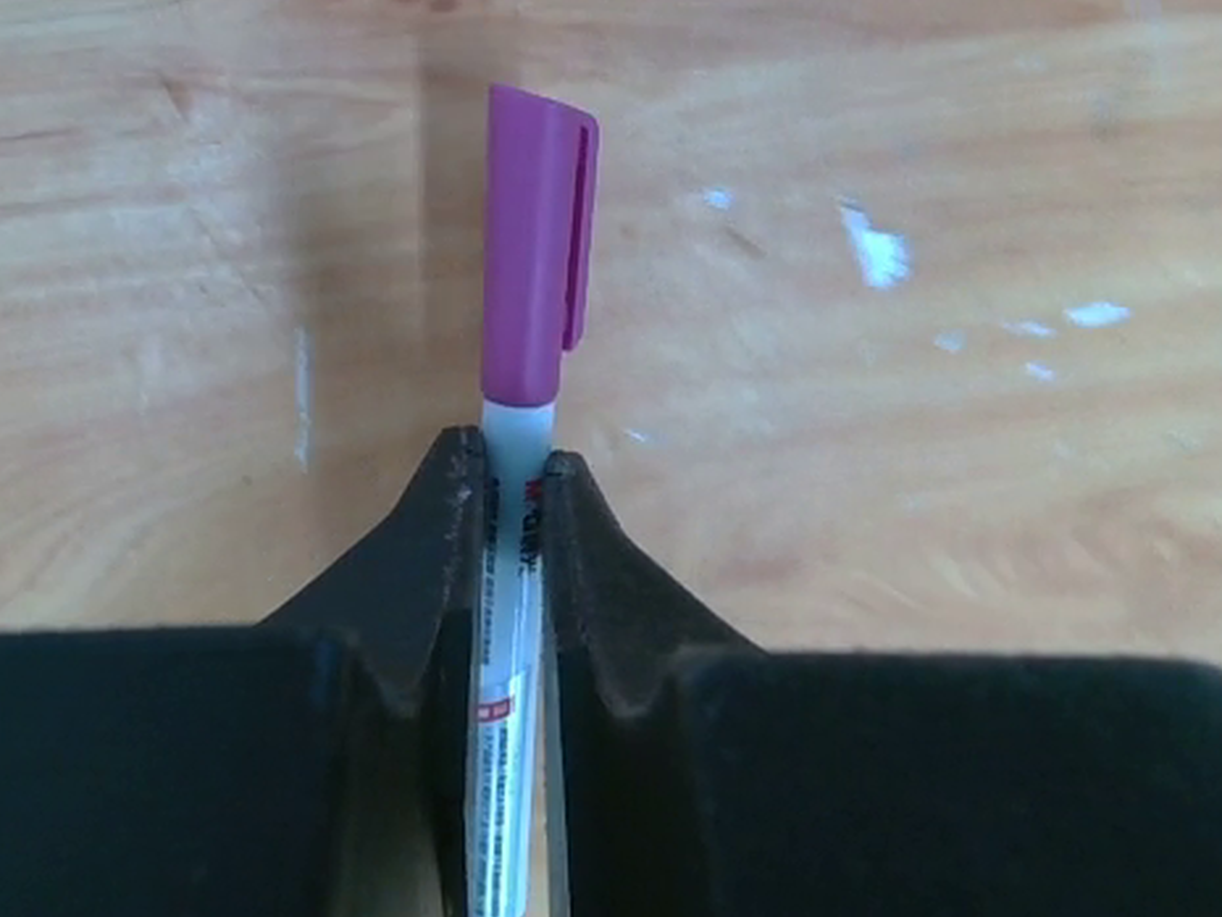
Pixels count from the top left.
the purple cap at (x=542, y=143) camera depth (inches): 4.9
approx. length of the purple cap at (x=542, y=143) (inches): 1.6
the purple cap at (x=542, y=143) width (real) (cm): 1.4
